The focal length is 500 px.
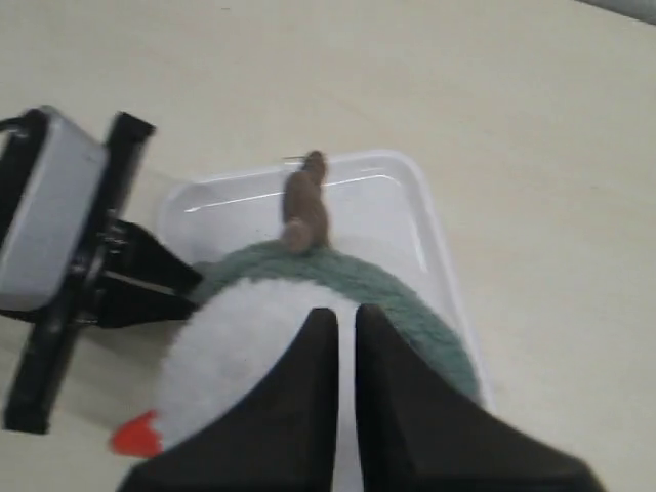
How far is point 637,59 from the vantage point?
428 millimetres

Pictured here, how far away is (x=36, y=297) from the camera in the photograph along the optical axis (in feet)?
0.636

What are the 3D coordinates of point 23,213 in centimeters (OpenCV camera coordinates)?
(-10.5, -0.4, 17.6)

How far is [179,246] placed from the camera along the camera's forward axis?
1.177 feet

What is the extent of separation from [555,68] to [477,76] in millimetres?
67

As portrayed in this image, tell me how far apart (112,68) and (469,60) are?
0.285m

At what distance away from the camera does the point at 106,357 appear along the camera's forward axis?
0.338 metres

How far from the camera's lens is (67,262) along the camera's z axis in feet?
0.658

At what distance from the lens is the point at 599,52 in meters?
0.428

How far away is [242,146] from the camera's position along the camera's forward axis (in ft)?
1.258

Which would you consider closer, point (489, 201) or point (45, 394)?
point (45, 394)

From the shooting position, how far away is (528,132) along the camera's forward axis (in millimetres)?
402

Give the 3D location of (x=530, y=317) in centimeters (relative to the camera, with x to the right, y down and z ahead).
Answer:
(14.4, 6.5, 36.0)

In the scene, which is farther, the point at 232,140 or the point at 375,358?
the point at 232,140

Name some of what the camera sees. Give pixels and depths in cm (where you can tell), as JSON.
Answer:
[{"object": "snowman", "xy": [237, 359]}, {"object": "tray", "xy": [410, 196], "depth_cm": 37.8}, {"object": "scarf", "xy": [395, 288]}]

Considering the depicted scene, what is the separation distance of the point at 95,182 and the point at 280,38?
255 mm

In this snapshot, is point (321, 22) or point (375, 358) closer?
point (375, 358)

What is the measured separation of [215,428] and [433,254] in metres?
0.310
